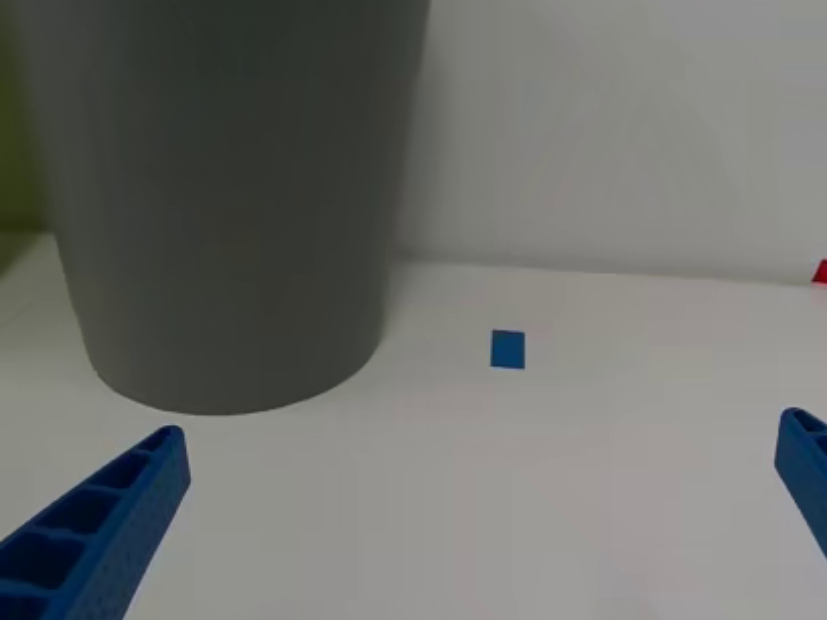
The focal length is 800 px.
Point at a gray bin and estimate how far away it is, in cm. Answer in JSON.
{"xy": [221, 169], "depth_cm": 31.7}
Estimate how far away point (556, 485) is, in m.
0.349
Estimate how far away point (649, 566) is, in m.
0.312
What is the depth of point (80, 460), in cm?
33.9
